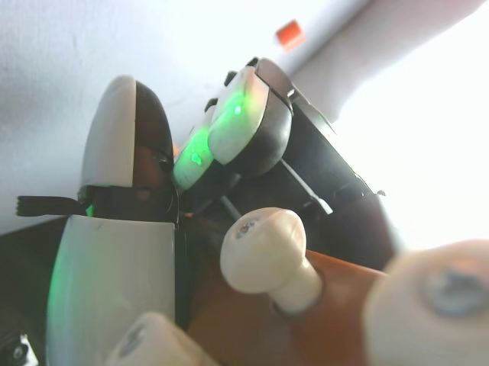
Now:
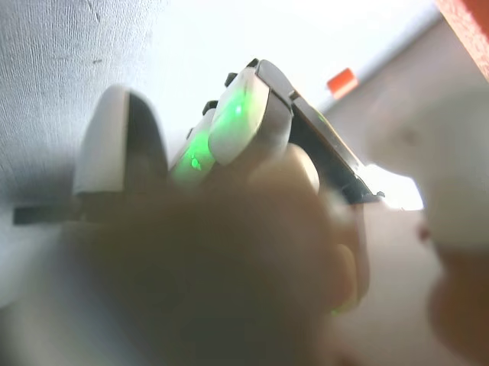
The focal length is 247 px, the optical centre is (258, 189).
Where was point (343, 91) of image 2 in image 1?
[292, 45]
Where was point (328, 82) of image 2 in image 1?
[277, 32]
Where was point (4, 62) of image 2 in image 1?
out of view
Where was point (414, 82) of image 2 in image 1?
[360, 48]
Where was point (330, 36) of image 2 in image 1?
out of view
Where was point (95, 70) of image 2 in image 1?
out of view
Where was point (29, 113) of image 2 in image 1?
out of view
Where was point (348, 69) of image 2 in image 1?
[294, 21]
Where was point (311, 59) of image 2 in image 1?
out of view
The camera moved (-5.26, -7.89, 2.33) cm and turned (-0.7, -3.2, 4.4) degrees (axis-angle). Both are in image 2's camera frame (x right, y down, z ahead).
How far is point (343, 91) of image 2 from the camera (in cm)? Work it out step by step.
Same point in image 1: (292, 45)
Lens distortion: small
Without the rotation = (292, 45) rotated by (0.7, 3.2, -4.4) degrees = (295, 37)
Parallax in y = 37 - 91 = -54 px
Pixels from centre = 37 - 189 = -152 px
Depth = (focal length * move down - pixels from centre * move ahead) / parallax = (247 * (-7.89) - (-152) * 2.33) / (-54) = (-1948.83 - (-354.16)) / (-54) = -1594.67 / (-54) = 29.5 cm
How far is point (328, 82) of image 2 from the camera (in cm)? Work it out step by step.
Same point in image 1: (277, 32)
Lens distortion: small
Without the rotation = (277, 32) rotated by (0.7, 3.2, -4.4) degrees = (279, 25)
Parallax in y = 25 - 82 = -57 px
Pixels from centre = 25 - 189 = -164 px
Depth = (focal length * move down - pixels from centre * move ahead) / parallax = (247 * (-7.89) - (-164) * 2.33) / (-57) = (-1948.83 - (-382.12)) / (-57) = -1566.71 / (-57) = 27.5 cm
